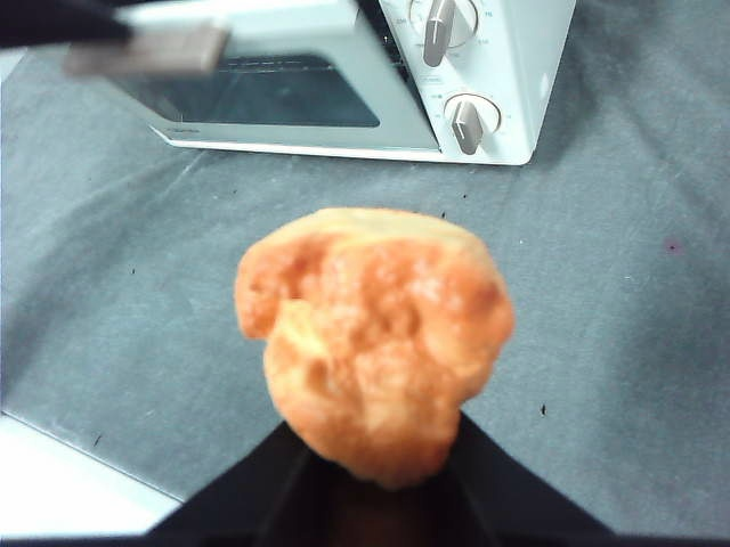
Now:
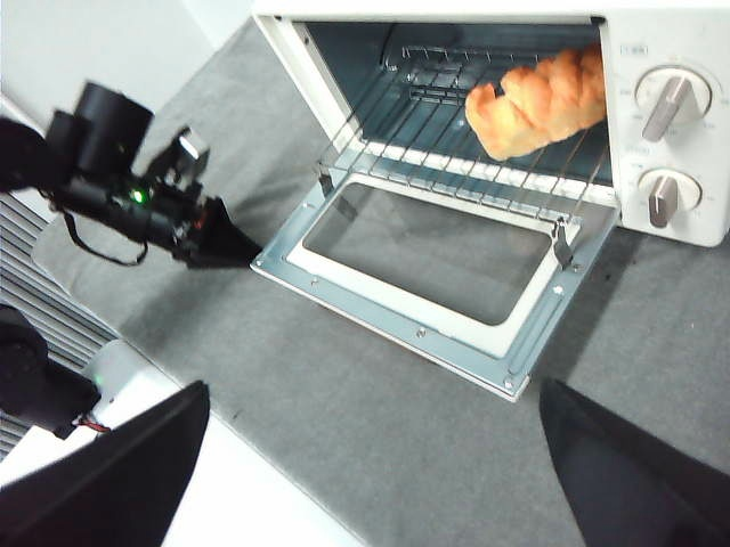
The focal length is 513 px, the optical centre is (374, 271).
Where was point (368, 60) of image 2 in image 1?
hidden
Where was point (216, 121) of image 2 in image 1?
[31, 130]
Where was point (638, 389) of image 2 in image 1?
hidden
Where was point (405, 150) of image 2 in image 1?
[231, 124]
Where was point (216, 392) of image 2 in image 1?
[72, 422]
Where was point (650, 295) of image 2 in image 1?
[482, 223]
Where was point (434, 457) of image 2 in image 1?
hidden
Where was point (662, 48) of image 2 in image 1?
out of view
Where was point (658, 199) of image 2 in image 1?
[460, 126]
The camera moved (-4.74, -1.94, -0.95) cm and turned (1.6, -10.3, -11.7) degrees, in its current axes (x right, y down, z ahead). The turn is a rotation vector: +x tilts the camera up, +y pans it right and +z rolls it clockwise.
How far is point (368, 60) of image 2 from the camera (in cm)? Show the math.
In image 1: hidden, so can't triangulate
Estimated depth ≈ 51.9 cm
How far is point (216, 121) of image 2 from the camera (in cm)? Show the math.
In image 1: (31, 130)
Lens distortion: small
Corrected for the turn = (31, 130) rotated by (-1.6, 10.3, 11.7) degrees = (182, 106)
Parallax in x = 182 - 216 = -34 px
Pixels from centre = 182 - 374 = -192 px
Depth = (focal length × move right - pixels from centre × move ahead) / parallax = (513 × (-4.74) - (-192) × (-0.95)) / (-34) = (-2431.62 - 182.4) / (-34) = -2614.02 / (-34) = 76.9 cm
